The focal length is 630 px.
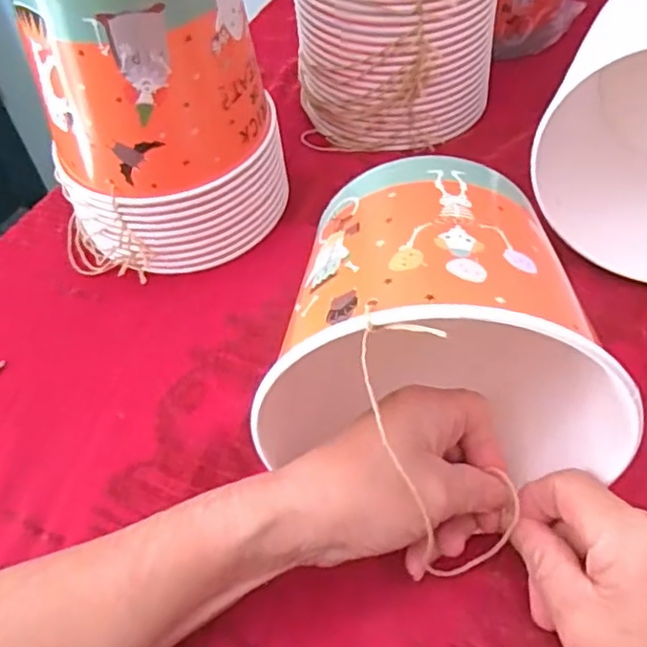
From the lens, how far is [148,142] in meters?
0.382

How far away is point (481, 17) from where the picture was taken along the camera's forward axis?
493 mm

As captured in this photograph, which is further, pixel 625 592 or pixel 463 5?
pixel 463 5

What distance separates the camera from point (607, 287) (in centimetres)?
41.5

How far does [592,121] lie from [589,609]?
0.348m

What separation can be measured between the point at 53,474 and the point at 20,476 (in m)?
0.021

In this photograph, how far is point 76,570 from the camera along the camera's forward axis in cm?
27.8

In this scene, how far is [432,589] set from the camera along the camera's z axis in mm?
321

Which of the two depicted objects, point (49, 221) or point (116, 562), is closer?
point (116, 562)

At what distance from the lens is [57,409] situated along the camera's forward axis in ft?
1.295

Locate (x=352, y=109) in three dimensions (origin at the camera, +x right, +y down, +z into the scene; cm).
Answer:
(2.4, -18.1, 52.0)

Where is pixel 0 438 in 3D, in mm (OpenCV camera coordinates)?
(-200, 70, 391)

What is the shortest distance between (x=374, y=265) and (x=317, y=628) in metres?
0.177

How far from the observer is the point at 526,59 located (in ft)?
2.018

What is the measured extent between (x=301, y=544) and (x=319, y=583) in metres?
0.060

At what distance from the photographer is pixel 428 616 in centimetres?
31.4

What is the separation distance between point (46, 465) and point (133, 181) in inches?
7.19

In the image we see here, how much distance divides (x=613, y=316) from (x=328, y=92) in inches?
11.35

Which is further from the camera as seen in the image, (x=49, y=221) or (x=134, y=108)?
(x=49, y=221)

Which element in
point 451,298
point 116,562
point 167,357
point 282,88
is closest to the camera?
point 451,298

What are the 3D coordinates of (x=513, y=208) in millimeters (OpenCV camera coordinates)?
(94, -57, 310)

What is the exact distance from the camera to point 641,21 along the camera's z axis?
0.381 meters

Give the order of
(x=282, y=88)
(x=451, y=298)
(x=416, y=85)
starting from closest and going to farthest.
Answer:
1. (x=451, y=298)
2. (x=416, y=85)
3. (x=282, y=88)
